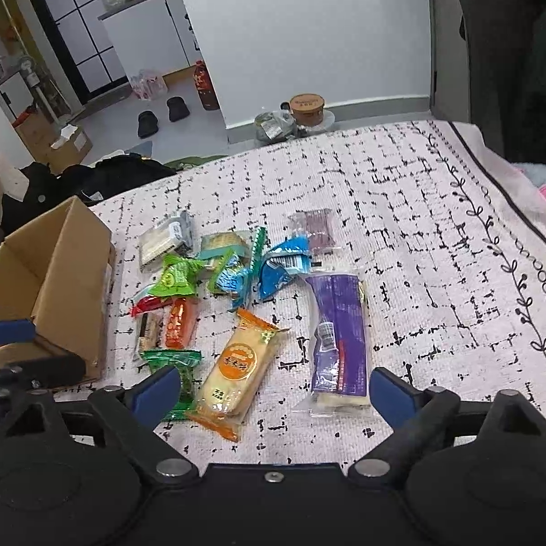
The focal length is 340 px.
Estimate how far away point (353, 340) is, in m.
0.243
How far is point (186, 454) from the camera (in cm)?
24.0
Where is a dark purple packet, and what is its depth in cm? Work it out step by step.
Pixel: (338, 349)
Opposite edges: (313, 336), (364, 333)
Size in pixels = sqrt((364 - 313)**2 + (336 - 333)**2) = 51 px
Physical size ~ 3.9 cm
Depth = focal length * physical size / size in pixels = 340 * 3.9 / 51 = 26.0 cm
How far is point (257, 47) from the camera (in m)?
1.033
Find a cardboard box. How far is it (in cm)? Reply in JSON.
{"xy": [36, 134], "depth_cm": 144.7}
